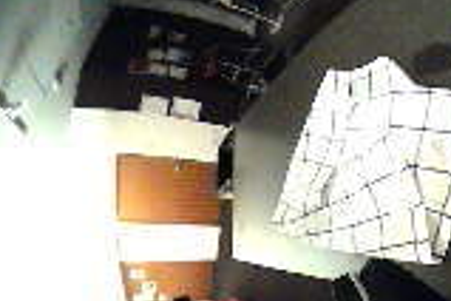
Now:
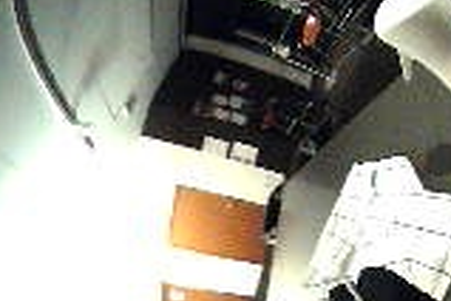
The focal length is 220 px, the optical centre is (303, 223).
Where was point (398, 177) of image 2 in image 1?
[384, 79]
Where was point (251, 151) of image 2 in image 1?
[193, 106]
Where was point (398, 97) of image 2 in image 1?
[372, 7]
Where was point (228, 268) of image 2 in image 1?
[185, 234]
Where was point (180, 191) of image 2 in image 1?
[121, 160]
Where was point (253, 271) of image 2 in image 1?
[212, 232]
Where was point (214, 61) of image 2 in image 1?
[147, 15]
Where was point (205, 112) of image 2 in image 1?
[140, 69]
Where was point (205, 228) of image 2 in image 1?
[154, 196]
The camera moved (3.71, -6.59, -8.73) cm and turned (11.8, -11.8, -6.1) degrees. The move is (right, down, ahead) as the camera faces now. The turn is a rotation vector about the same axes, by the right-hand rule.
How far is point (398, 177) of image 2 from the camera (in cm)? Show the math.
In image 1: (384, 79)
Lens distortion: too large to triangulate
Estimated depth ≈ 42.5 cm
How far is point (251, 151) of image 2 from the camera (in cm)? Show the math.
In image 1: (193, 106)
Lens distortion: too large to triangulate
Estimated depth ≈ 416.7 cm
